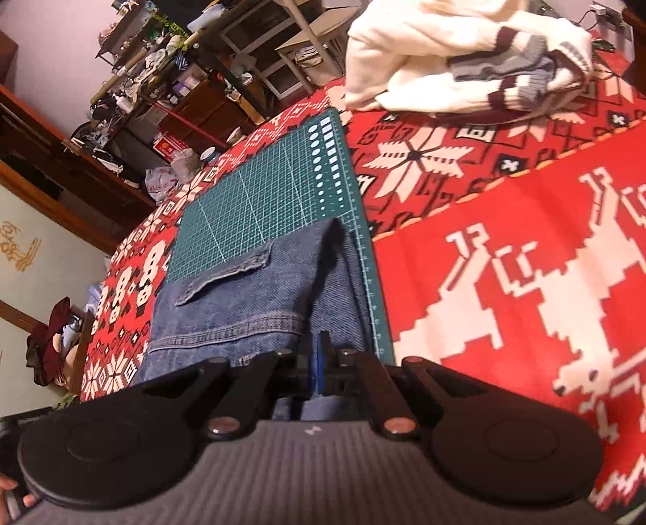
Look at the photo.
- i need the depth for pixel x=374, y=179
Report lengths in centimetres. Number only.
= 25.0
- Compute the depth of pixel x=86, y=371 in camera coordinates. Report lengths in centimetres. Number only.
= 47.0
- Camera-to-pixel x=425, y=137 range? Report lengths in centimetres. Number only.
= 23.7
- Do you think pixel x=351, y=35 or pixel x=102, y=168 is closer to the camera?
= pixel x=351, y=35
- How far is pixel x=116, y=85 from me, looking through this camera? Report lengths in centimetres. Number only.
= 151.9
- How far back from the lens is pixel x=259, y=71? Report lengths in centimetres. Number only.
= 163.7
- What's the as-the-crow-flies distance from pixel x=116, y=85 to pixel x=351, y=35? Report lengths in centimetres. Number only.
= 220.7
